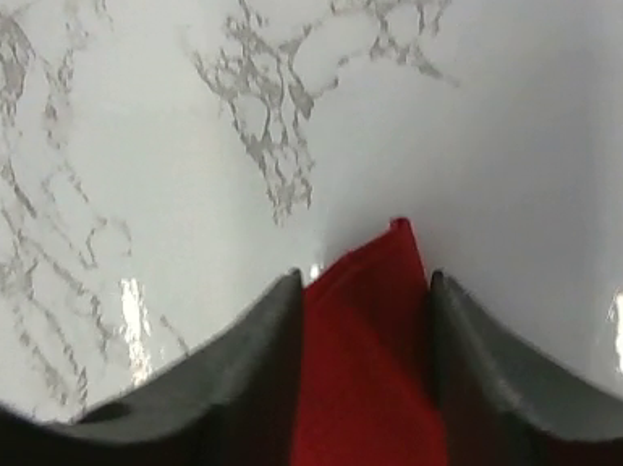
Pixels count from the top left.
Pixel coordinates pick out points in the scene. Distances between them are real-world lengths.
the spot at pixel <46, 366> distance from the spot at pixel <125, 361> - 3 centimetres
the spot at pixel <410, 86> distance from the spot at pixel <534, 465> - 11 centimetres
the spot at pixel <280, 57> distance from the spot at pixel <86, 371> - 11 centimetres
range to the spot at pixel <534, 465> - 6 centimetres
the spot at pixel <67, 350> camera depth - 19 centimetres
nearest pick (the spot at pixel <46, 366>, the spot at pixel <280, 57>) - the spot at pixel <280, 57>
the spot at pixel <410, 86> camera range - 15 centimetres
